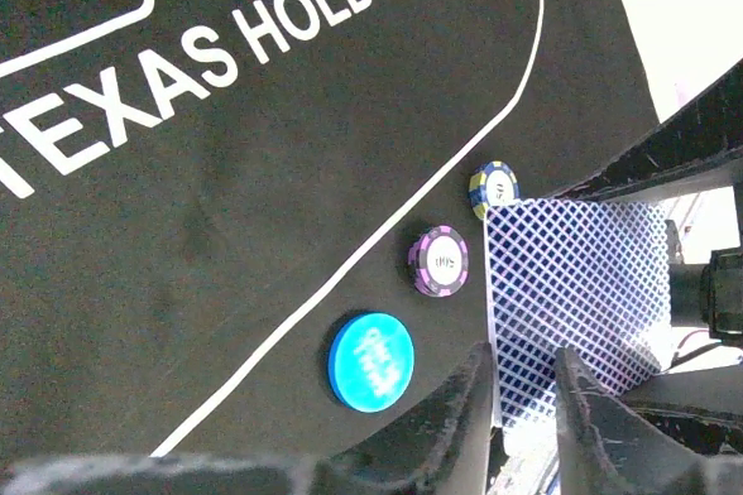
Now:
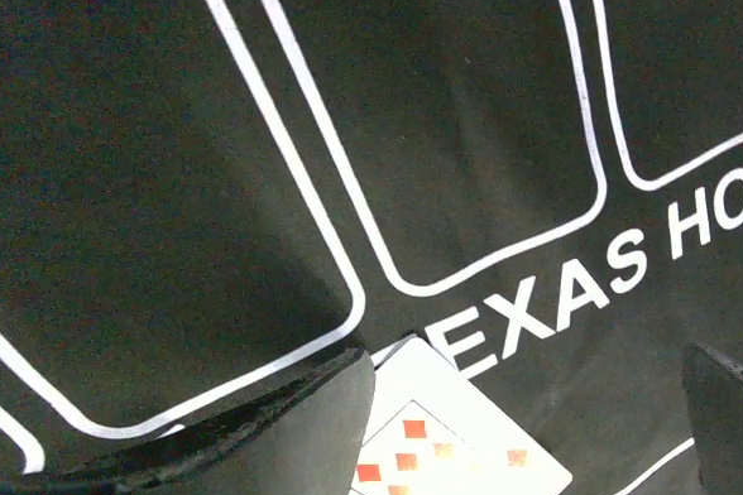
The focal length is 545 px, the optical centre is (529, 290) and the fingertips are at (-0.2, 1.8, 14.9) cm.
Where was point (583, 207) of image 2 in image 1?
[135, 1]
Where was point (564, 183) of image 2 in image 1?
out of view
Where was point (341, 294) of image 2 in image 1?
out of view
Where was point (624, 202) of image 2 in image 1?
[177, 0]
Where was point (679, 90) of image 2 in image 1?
out of view
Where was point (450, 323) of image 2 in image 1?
[32, 110]
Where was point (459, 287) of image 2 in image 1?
[27, 73]
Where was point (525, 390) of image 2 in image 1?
[158, 180]
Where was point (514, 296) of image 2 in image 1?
[100, 87]
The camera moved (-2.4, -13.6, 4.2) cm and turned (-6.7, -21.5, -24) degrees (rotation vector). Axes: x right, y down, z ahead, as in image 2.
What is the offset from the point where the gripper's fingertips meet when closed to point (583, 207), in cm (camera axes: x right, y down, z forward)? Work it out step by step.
Match in image 1: (135, 1)
Lens distortion: small
Without the rotation = (135, 1) rotated by (6.7, 21.5, 24) degrees = (512, -128)
Disparity in y = -128 - 207 = -335 px
Pixels from centre = -128 - 290 = -418 px
Depth = (focal length × move down - pixels from centre × move ahead) / disparity = (545 × (-13.6) - (-418) × 4.2) / (-335) = (-7412 - (-1755.6)) / (-335) = -5656.4 / (-335) = 16.9 cm
Right of the camera = (x - centre x) × depth / focal length = (583 - 529) × 16.9 / 545 = 1.7 cm
Down from the camera = (y - centre y) × depth / focal length = (207 - 290) × 16.9 / 545 = -2.6 cm
Offset = (right, down, depth) - fingertips = (1.7, -2.6, 16.9) - (-0.2, 1.8, 14.9) = (1.9, -4.4, 2.0) cm
Between the fingers? no
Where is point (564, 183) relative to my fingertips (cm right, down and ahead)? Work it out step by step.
Match in image 1: out of view, so can't triangulate
Estimated depth ≈ 16.1 cm
Right of the camera = (x - centre x) × depth / focal length = (564 - 529) × 16.1 / 545 = 1.0 cm
Down from the camera = (y - centre y) × depth / focal length = (183 - 290) × 16.1 / 545 = -3.2 cm
Offset = (right, down, depth) - fingertips = (1.0, -3.2, 16.1) - (-0.2, 1.8, 14.9) = (1.2, -5.0, 1.2) cm
Between the fingers? no
